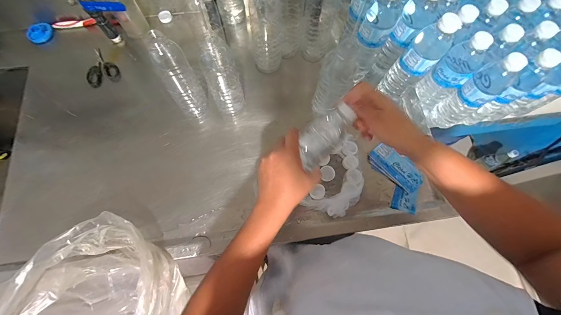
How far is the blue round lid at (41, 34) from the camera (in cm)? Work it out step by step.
Endpoints: (25, 33), (54, 33)
Actual span: about 7.0 cm
Span in pixels = 54 - 25 = 29 px
Focal length: about 250 px
Depth = focal length * actual span / span in pixels = 250 * 7.0 / 29 = 60.3 cm
